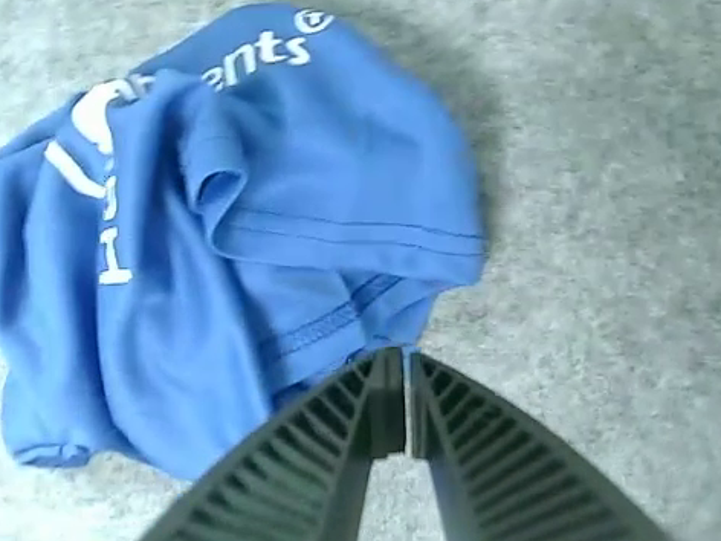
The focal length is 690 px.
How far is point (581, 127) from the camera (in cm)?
26.2
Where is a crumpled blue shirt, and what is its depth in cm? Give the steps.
Position in the image: (231, 233)
Edge pixels: (8, 365), (439, 101)
Span in pixels = √((439 − 8)² + (365 − 101)²) = 505 px
Physical span ≈ 17.8 cm
Distance from the camera = focal length × physical span / span in pixels = 690 × 17.8 / 505 = 24.3 cm
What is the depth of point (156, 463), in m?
0.251
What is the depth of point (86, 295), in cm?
24.1
